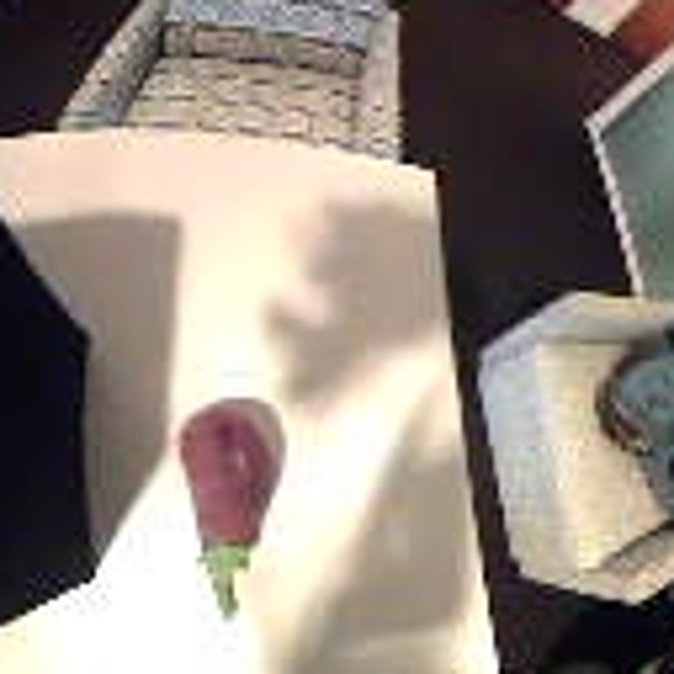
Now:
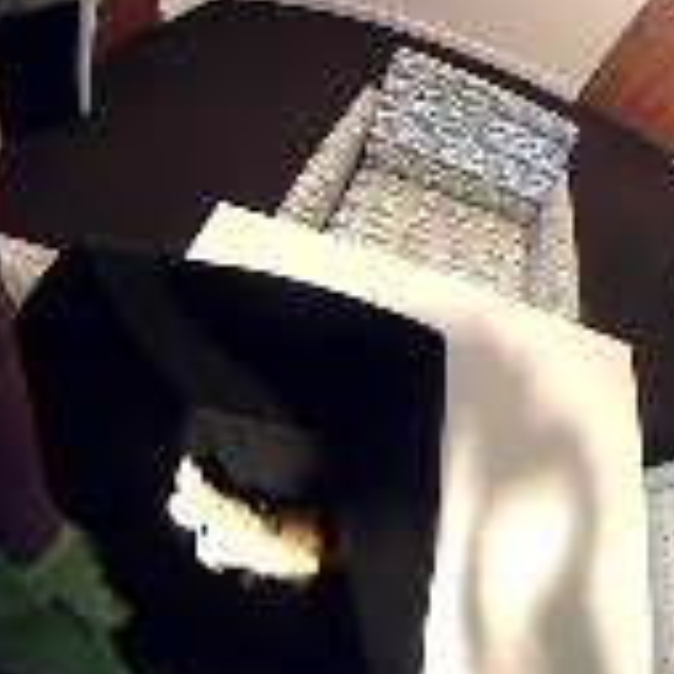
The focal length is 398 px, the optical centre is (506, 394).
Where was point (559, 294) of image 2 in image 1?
[381, 138]
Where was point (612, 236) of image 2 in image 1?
[488, 88]
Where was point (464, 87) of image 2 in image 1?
out of view
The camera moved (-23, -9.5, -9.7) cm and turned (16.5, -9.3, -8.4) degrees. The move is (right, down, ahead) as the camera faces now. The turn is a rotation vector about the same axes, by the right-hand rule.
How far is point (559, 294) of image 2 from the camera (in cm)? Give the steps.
Match in image 1: (381, 138)
Lens distortion: too large to triangulate
Depth by eye ~ 106.0 cm
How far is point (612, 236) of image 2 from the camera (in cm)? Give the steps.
Match in image 1: (488, 88)
Lens distortion: too large to triangulate
Depth by eye ~ 246.0 cm
